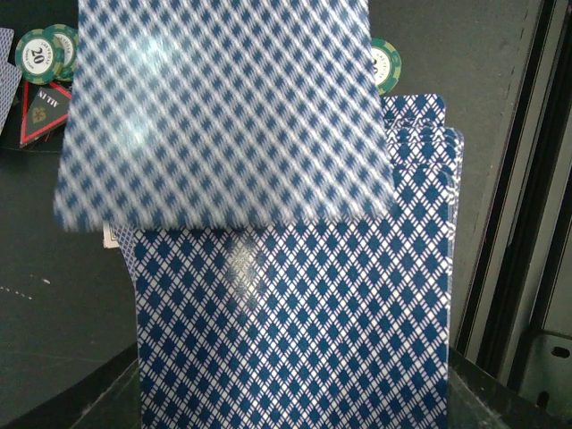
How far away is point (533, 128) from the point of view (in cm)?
24.0

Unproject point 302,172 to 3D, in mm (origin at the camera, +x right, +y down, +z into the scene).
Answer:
(3, -8, 63)

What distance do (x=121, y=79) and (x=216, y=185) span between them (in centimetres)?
2.7

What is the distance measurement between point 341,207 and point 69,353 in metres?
0.307

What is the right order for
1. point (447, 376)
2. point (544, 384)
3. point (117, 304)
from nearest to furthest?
point (447, 376) < point (544, 384) < point (117, 304)

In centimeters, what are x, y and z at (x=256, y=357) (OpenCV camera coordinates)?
(-0.6, 2.6, 6.5)

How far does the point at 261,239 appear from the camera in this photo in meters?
0.069

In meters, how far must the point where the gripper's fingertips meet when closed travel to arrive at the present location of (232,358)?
0.033

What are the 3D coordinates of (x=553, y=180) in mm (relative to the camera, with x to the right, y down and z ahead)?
(177, -24, 230)

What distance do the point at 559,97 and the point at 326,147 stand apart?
25.6 centimetres

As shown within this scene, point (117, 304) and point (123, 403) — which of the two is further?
point (117, 304)

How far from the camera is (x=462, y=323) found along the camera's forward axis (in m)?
0.251

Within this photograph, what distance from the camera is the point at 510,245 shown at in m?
0.247

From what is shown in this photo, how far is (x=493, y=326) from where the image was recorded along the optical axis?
0.250 metres

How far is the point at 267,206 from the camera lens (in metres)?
0.062

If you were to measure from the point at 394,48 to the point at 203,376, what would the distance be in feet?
0.783

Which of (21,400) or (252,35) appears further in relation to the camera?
(21,400)

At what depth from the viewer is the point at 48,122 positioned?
0.868ft

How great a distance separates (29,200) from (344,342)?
31.1 centimetres

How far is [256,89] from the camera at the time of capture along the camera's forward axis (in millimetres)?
65

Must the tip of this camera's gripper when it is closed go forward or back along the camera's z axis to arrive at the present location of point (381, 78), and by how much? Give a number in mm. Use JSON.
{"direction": "forward", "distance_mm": 140}

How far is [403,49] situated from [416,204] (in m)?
0.220

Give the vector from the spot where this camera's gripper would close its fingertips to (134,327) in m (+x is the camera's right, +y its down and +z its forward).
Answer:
(-0.119, 0.053, 0.177)

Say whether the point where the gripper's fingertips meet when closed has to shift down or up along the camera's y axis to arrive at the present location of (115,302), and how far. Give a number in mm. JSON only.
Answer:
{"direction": "down", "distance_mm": 34}

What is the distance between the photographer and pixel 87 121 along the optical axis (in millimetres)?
62

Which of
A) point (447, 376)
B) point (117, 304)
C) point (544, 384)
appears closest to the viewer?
point (447, 376)

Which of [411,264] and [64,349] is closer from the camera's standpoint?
[411,264]
